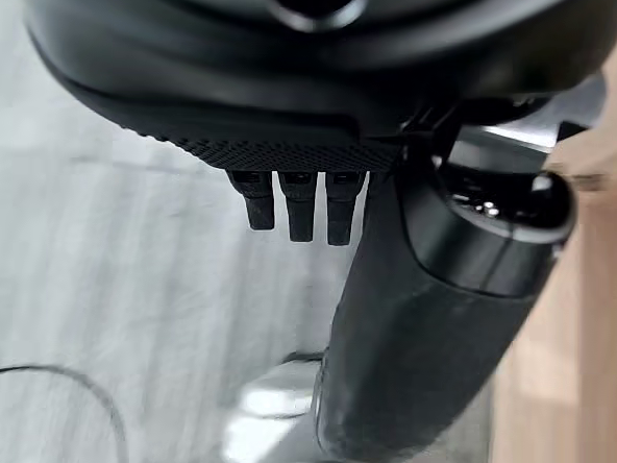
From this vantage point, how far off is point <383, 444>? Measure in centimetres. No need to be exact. 9 cm
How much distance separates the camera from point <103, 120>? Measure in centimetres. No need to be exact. 61 cm
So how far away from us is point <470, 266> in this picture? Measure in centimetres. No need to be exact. 6 cm
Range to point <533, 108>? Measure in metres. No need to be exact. 0.06 m
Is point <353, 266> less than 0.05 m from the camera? no
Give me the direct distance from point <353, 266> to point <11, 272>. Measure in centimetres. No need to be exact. 71 cm
